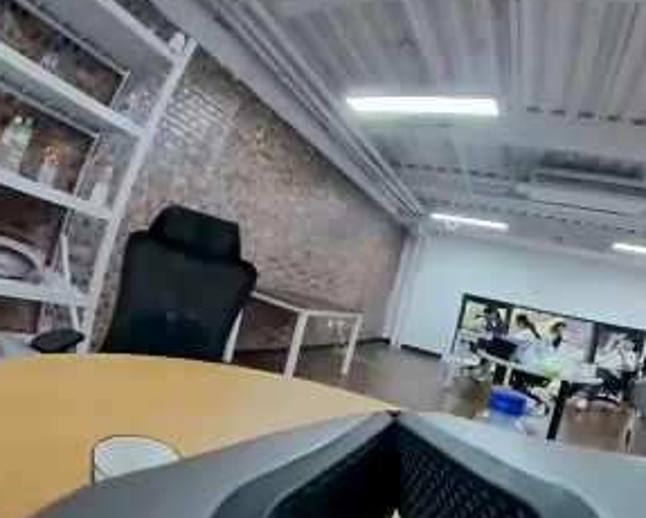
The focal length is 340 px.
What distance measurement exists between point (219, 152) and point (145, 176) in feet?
2.134

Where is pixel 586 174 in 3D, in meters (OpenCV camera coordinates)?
(2.739, -0.883, 2.833)

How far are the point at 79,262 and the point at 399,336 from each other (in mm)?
4711

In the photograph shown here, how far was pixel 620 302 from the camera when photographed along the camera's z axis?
3.788m

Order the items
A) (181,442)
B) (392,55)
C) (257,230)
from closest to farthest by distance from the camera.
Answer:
(181,442)
(392,55)
(257,230)

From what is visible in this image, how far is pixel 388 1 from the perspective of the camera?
1.960 meters

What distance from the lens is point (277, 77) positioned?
113.46 inches

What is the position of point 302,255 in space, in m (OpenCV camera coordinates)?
(-0.229, -0.036, 3.854)

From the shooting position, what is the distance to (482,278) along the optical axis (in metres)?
4.967

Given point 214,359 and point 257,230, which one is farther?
point 257,230

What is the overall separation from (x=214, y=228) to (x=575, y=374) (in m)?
2.226

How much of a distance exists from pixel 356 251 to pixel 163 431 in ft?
14.699

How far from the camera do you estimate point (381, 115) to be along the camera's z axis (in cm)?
326.4

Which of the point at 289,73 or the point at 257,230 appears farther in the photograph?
the point at 257,230

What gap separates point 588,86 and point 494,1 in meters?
1.073

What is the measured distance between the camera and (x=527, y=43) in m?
1.815

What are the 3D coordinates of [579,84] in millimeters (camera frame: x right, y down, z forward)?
(1911, -1349, 1930)

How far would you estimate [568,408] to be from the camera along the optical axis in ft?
11.741

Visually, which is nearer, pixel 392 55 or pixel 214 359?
pixel 214 359

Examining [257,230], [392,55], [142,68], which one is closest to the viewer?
[142,68]

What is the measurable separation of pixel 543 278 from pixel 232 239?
482.8 centimetres

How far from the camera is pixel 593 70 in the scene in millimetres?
1743

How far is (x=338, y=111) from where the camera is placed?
2.974m
